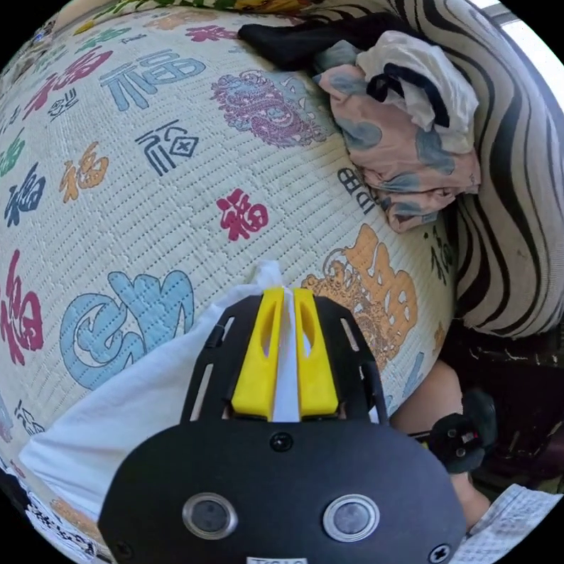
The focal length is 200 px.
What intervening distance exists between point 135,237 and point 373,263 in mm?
266

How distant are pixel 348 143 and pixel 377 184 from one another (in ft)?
0.24

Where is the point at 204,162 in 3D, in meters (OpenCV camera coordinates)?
(-0.077, -0.119, 0.171)

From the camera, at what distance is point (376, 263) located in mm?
243

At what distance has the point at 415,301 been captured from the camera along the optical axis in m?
0.27

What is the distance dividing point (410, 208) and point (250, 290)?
24.8 centimetres

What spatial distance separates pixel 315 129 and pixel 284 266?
7.76 inches

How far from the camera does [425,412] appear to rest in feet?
0.80

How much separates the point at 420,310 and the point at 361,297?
136mm

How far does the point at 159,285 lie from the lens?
15.3cm

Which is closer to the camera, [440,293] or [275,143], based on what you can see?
[275,143]

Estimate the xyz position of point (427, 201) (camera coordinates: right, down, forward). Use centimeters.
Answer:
(20.6, -11.6, 22.5)

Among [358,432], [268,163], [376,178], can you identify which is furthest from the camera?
[376,178]

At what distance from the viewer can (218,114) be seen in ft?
0.58

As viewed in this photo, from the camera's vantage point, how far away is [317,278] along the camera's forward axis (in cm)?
21.1

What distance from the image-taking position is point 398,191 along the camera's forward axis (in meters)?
0.23

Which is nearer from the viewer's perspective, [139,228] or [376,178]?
[139,228]

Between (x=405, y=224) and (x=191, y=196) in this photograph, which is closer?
(x=191, y=196)

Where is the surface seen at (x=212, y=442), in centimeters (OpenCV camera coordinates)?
(-2.0, 4.5, 4.4)

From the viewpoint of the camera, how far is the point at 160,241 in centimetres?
15.5

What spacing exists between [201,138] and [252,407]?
23.5 cm

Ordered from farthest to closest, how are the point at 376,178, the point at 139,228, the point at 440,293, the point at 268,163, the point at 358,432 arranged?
1. the point at 440,293
2. the point at 376,178
3. the point at 268,163
4. the point at 139,228
5. the point at 358,432

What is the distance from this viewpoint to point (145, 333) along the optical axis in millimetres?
146
